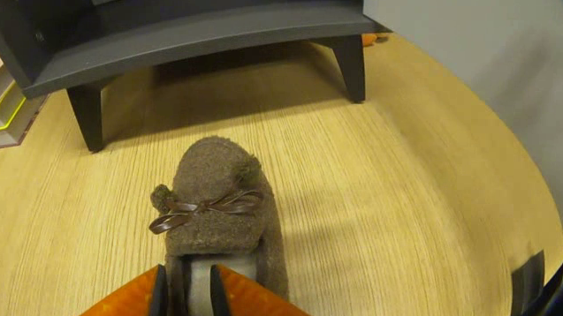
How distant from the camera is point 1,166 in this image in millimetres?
253

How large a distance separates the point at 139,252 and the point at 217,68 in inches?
12.08

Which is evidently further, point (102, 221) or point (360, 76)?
point (360, 76)

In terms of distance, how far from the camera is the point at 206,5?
27.0 centimetres

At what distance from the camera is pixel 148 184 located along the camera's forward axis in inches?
10.01

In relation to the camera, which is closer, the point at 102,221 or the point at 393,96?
the point at 102,221

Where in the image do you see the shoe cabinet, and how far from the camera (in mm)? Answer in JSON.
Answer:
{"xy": [174, 39], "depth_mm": 213}

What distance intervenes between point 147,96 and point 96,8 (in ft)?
0.637

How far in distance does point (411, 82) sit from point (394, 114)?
92mm

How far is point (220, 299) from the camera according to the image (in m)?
0.109

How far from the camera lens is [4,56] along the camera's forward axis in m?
0.141

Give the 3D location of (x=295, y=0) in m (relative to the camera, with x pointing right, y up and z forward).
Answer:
(0.031, 0.192, 0.275)

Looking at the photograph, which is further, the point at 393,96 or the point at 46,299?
the point at 393,96

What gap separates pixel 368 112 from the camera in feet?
1.070

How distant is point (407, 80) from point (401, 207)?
0.744ft

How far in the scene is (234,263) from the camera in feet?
0.503

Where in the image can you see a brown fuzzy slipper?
(218, 193)

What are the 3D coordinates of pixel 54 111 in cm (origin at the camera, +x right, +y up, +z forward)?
(-33.2, 8.2, 33.0)

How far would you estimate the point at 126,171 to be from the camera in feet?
0.868
